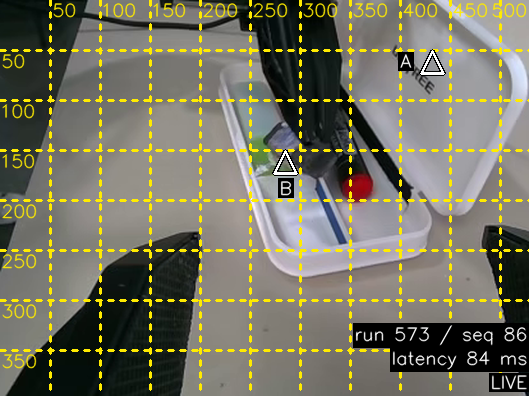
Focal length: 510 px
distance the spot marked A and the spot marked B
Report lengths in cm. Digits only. 9.4
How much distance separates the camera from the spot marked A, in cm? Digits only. 25.3
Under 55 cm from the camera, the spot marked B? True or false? true
